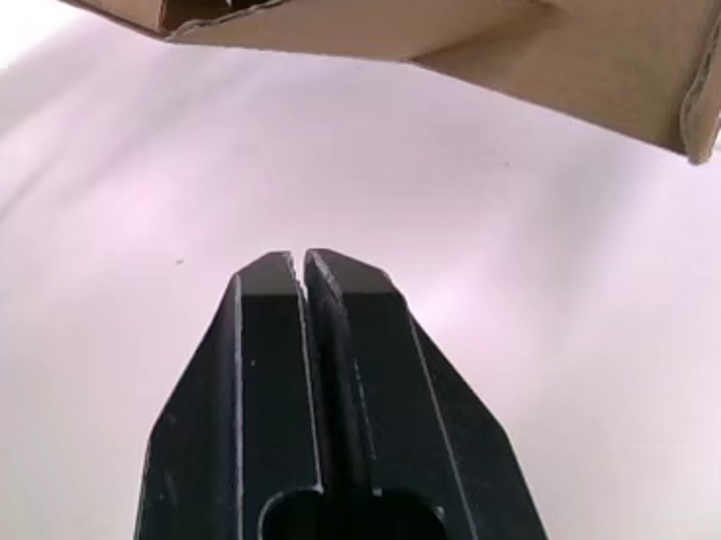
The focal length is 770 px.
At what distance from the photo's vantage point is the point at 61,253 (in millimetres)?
330

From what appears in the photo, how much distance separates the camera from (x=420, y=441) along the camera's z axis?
0.066 meters

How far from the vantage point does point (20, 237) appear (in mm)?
344

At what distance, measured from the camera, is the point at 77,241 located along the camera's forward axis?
1.090ft

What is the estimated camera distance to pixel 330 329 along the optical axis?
0.253 feet

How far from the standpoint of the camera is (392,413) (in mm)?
68

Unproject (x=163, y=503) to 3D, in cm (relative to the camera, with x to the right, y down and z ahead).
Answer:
(-1.5, 1.8, 5.9)

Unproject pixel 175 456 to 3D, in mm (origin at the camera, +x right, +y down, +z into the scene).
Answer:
(-15, 16, 63)

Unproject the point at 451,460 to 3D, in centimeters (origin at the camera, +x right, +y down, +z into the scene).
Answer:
(0.7, 1.6, 6.5)

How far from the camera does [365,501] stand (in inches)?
2.44

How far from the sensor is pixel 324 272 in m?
0.085

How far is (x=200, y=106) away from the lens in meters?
0.375

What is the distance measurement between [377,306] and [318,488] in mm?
23
